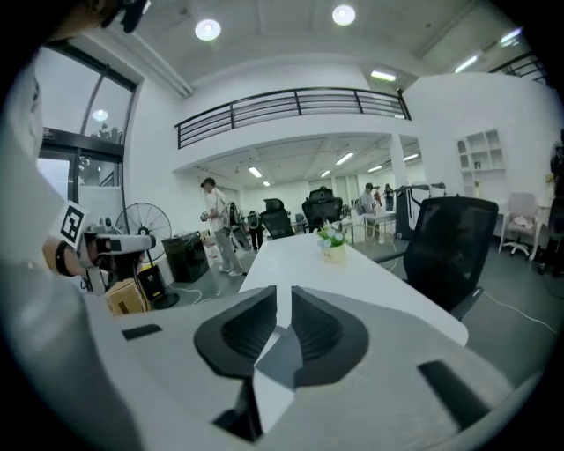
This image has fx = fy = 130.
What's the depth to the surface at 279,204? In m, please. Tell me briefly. About 1.68m.
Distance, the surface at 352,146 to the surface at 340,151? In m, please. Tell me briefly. approx 0.39m
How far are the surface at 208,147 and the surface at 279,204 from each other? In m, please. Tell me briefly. Somewhere around 2.30m.
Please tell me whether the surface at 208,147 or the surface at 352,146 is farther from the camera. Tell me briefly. The surface at 352,146, by depth.
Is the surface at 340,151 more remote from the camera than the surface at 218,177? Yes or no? No
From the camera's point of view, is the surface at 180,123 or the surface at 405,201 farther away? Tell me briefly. The farther one is the surface at 180,123.
